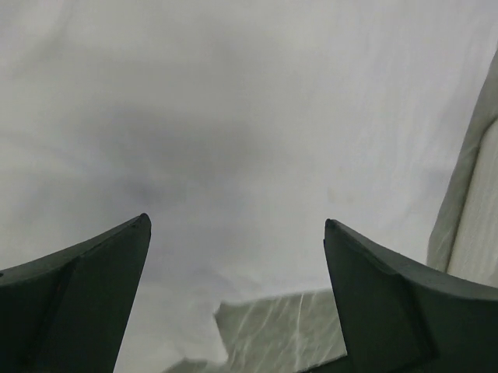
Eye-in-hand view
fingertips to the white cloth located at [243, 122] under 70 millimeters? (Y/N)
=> N.
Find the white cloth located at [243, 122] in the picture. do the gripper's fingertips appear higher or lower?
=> Lower.
